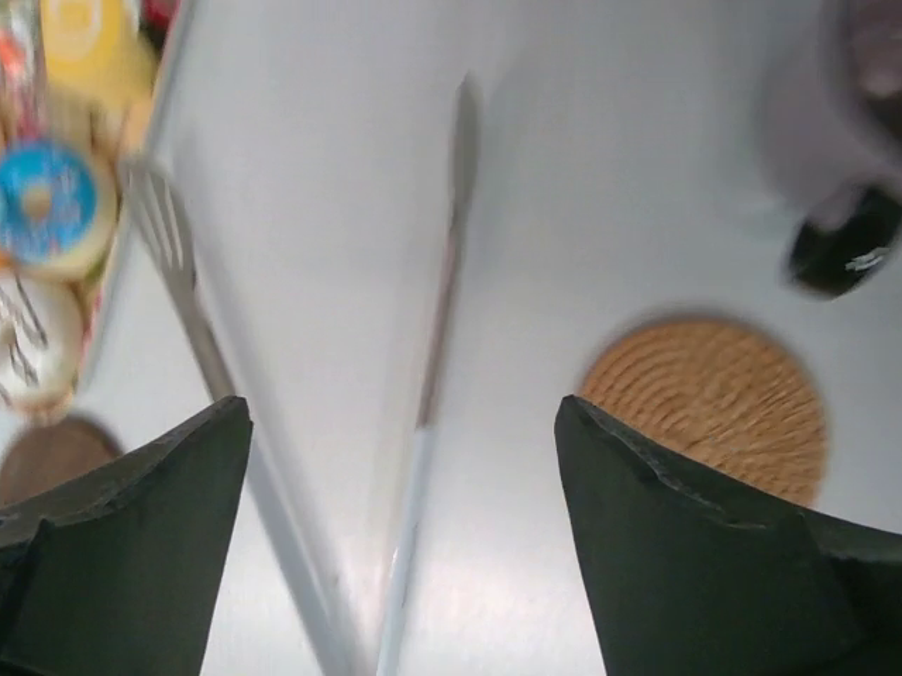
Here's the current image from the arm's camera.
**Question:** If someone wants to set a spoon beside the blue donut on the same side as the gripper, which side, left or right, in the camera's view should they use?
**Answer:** Right

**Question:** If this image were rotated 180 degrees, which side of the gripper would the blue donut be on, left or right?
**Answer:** Right

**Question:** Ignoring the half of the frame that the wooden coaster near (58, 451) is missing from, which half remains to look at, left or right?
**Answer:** Left

